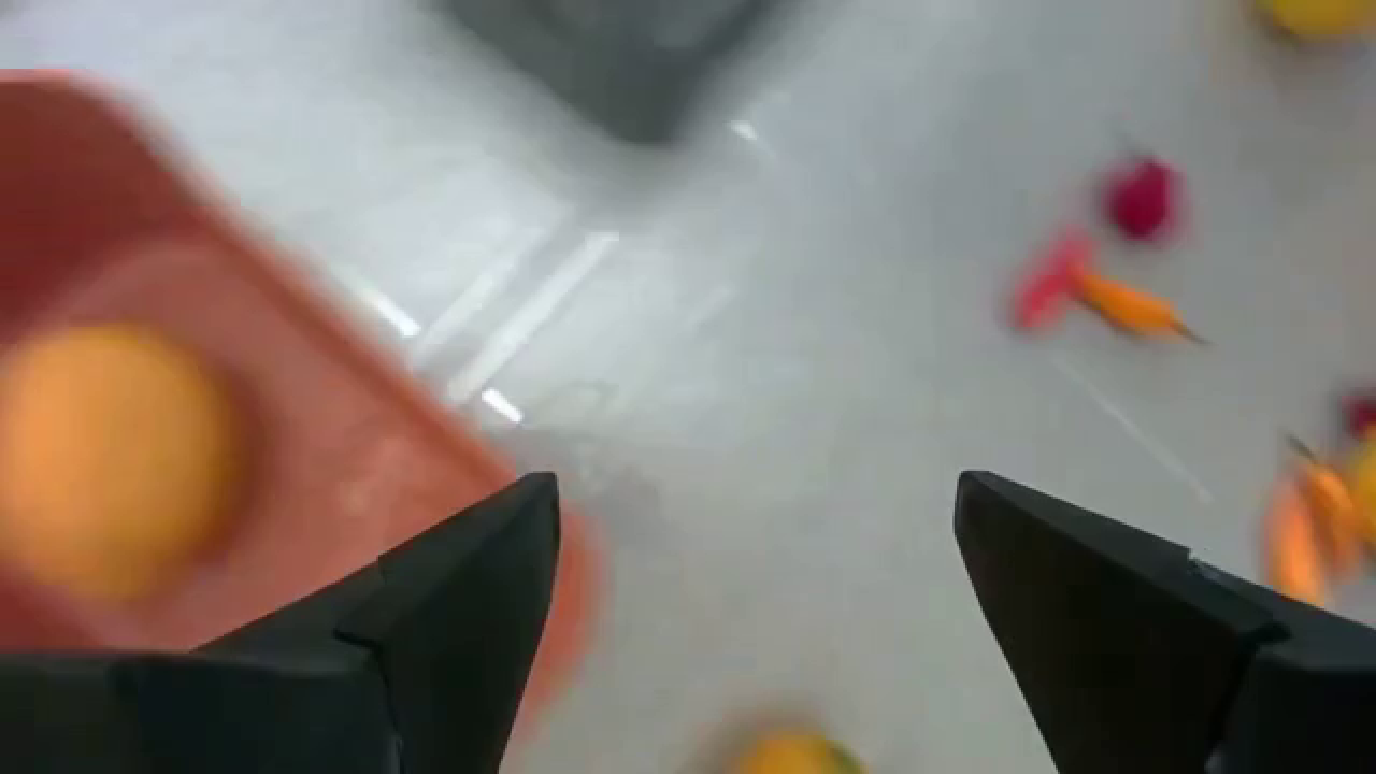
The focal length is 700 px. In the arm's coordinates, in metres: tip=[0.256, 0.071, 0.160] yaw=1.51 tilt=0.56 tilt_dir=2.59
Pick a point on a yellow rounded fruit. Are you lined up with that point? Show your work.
Yellow rounded fruit: pixel (117, 418)
Spot straight below the gripper: (602, 503)
Error right in the picture ~ -0.143 m
Error up in the picture ~ 0.024 m
Picture right, in the arm's axes = (cos(yaw), sin(yaw)) = (cos(1.51), sin(1.51)) = (0.061, 0.998)
Picture up, in the arm's axes = (-sin(yaw), cos(yaw)) = (-0.998, 0.061)
Move = error right * picture right + error up * picture up = -0.143 * (0.061, 0.998) + 0.024 * (-0.998, 0.061) = (-0.033, -0.141) m
New position = tip + move = (0.256, 0.071) + (-0.033, -0.141) = (0.223, -0.070) m
Length of the move = sqrt((-0.033)**2 + (-0.141)**2) = 0.145 m
Lined up (within 0.02 m)? 0.145 >= 0.02, so no
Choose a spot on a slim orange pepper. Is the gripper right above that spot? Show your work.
Slim orange pepper: pixel (1129, 308)
Spot straight below the gripper: (602, 503)
Error right in the picture ~ 0.240 m
Error up in the picture ~ 0.086 m
Picture right, in the arm's axes = (cos(yaw), sin(yaw)) = (cos(1.51), sin(1.51)) = (0.061, 0.998)
Picture up, in the arm's axes = (-sin(yaw), cos(yaw)) = (-0.998, 0.061)
Move = error right * picture right + error up * picture up = 0.240 * (0.061, 0.998) + 0.086 * (-0.998, 0.061) = (-0.071, 0.245) m
New position = tip + move = (0.256, 0.071) + (-0.071, 0.245) = (0.185, 0.316) m
Length of the move = sqrt((-0.071)**2 + 0.245**2) = 0.255 m
Lined up (within 0.02 m)? 0.255 >= 0.02, so no
